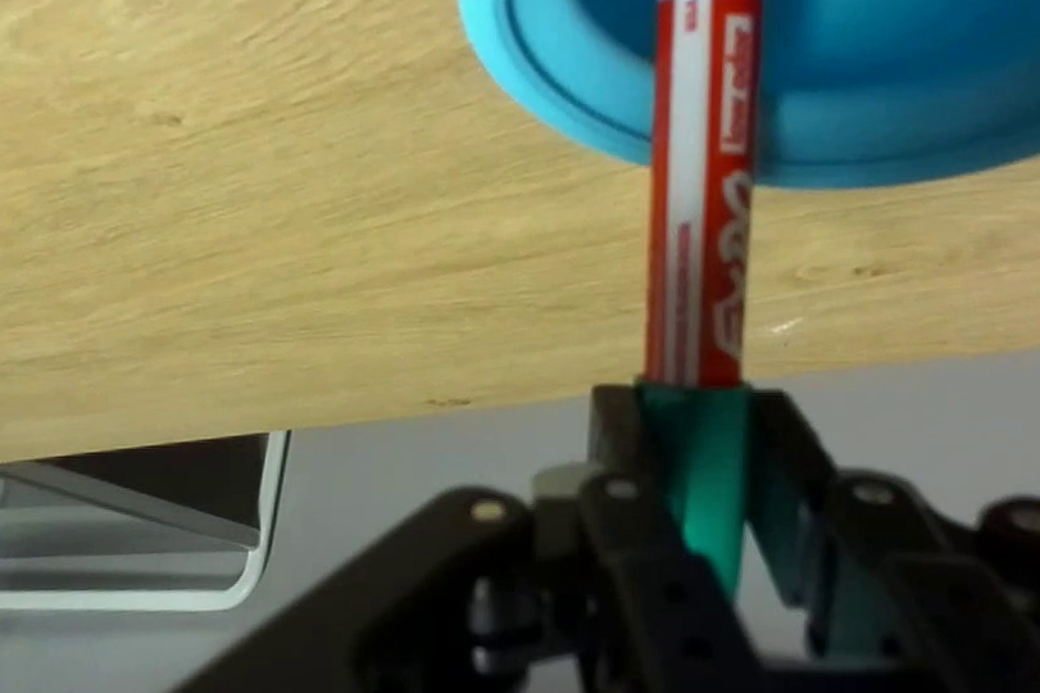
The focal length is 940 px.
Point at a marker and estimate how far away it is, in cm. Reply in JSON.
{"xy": [704, 217], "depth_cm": 15.5}
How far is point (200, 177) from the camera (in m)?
0.324
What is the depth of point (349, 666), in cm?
9.2
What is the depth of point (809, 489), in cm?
13.4
